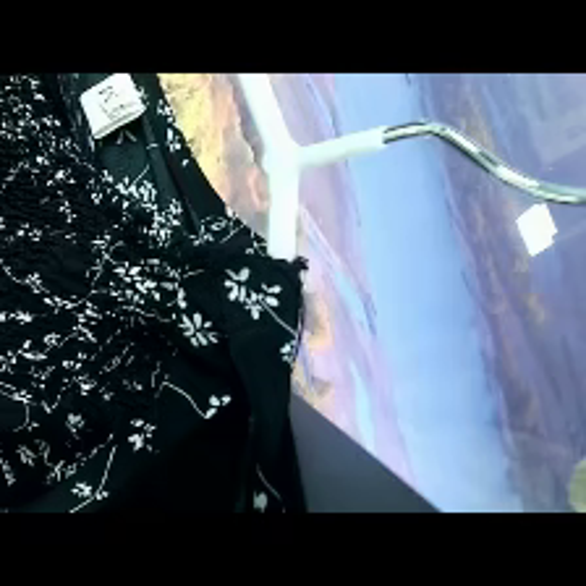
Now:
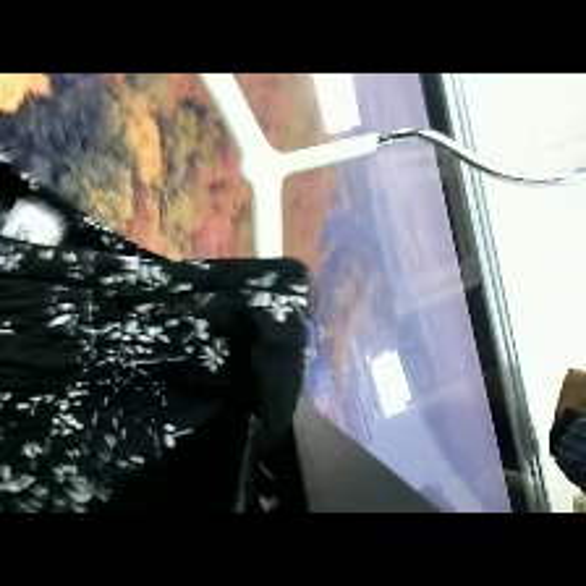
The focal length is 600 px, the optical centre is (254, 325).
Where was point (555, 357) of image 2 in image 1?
out of view
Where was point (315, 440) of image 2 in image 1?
on the gripper
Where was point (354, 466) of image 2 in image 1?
on the gripper
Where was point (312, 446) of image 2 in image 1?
on the gripper
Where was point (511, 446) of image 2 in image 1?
out of view
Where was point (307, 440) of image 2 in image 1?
on the gripper
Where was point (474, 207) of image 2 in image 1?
out of view
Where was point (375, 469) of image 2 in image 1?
on the gripper
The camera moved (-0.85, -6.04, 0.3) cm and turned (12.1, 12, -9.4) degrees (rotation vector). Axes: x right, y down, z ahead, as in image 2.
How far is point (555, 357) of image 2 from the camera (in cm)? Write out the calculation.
In image 1: out of view, so can't triangulate
Depth ≈ 99.3 cm
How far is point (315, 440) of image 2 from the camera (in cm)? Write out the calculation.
In image 1: it moves with the camera, so can't triangulate
Depth ≈ 15.8 cm
